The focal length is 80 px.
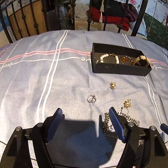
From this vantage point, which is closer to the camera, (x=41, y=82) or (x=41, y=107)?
(x=41, y=107)

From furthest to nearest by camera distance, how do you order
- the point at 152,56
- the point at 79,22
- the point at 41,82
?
the point at 79,22
the point at 152,56
the point at 41,82

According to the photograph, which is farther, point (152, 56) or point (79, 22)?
point (79, 22)

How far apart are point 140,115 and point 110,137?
0.096 m

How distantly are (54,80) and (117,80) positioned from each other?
0.171 meters

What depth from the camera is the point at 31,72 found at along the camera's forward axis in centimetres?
21.5

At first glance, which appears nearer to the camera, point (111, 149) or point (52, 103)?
point (111, 149)

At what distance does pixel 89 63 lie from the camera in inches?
9.52

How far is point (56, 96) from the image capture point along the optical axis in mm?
182

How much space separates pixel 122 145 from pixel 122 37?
449mm

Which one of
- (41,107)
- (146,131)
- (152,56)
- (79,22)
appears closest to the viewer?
(146,131)

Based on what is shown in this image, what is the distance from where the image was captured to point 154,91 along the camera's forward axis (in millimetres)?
195

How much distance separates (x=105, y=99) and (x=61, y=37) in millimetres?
315

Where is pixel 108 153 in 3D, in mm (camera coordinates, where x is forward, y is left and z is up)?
(115, -49, -140)

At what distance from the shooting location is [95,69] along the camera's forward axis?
21.4 cm

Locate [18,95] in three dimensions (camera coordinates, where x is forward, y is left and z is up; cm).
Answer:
(17.1, 17.9, -3.1)

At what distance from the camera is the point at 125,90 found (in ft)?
0.654

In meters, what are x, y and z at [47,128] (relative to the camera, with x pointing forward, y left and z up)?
(0.067, 0.037, -0.044)

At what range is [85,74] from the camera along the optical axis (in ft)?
0.724

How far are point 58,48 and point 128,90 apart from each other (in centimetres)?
26.7

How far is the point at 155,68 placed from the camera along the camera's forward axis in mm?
241

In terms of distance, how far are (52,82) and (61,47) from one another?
0.475 feet

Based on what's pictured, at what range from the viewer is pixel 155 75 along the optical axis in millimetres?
224
